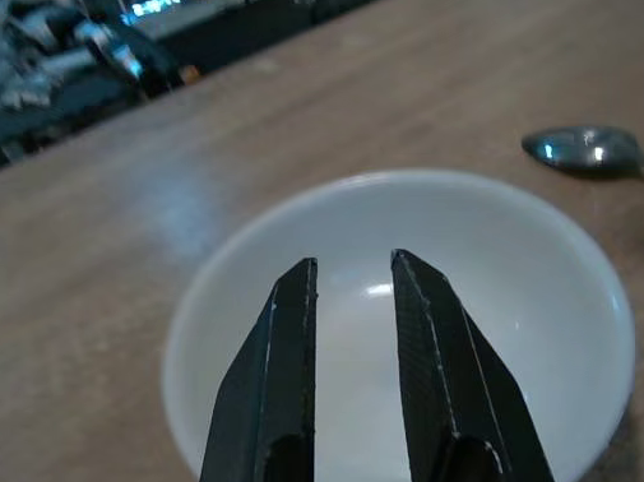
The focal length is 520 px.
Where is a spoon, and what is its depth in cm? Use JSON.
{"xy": [596, 151], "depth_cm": 27.4}
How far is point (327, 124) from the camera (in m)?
0.40
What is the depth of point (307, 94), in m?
0.45
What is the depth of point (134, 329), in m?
0.27
